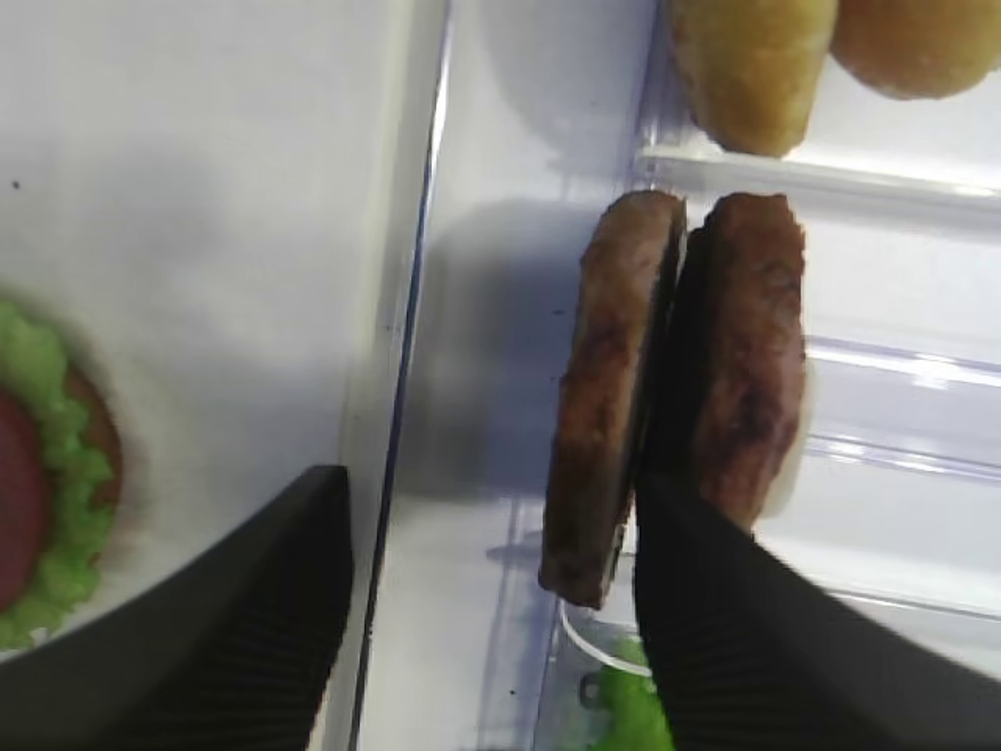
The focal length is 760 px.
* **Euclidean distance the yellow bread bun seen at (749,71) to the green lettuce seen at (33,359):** 0.20m
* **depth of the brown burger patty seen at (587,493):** 0.14m
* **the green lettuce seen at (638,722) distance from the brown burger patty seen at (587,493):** 0.12m
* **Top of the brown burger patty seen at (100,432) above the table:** 0.02m
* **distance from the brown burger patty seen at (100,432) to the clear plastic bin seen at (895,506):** 0.23m
